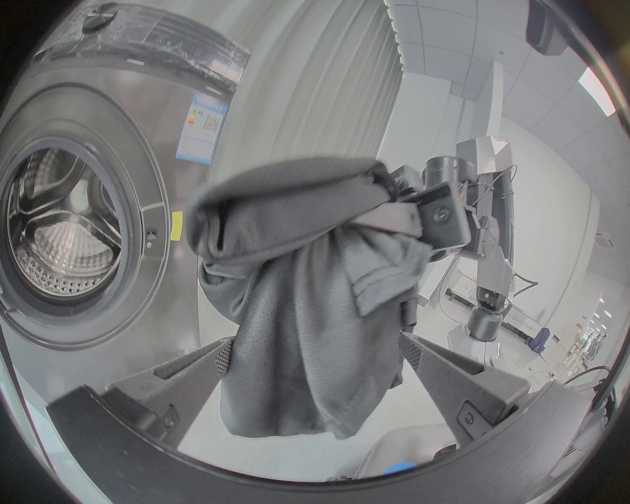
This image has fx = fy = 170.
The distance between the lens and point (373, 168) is 0.10 m.
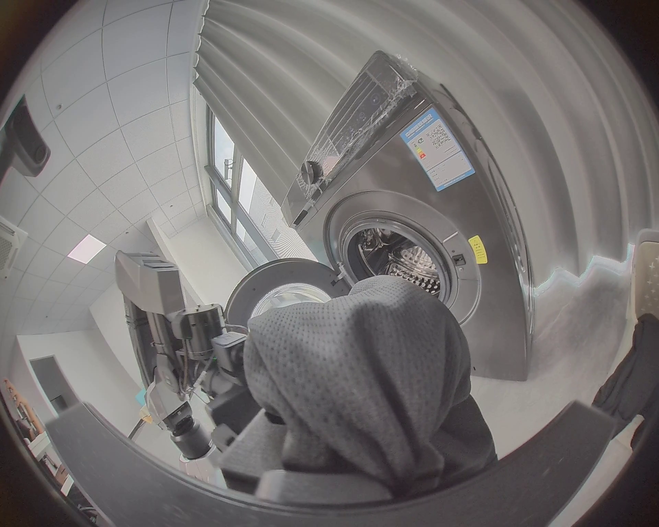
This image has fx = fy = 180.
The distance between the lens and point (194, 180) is 2.51 m.
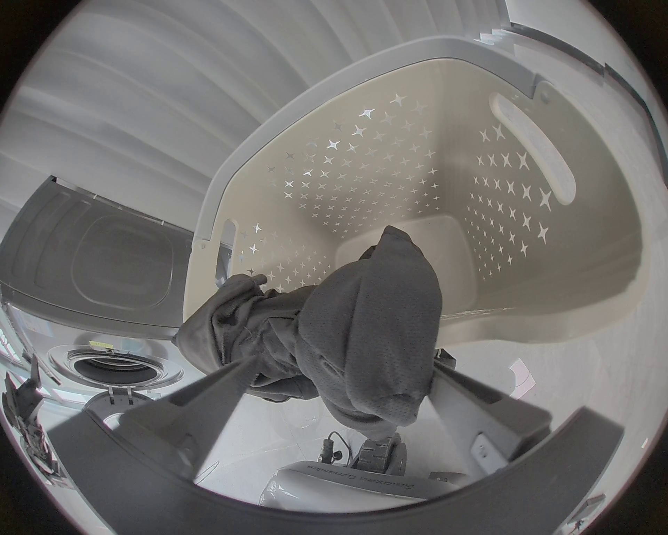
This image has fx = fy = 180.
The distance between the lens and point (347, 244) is 0.49 m.
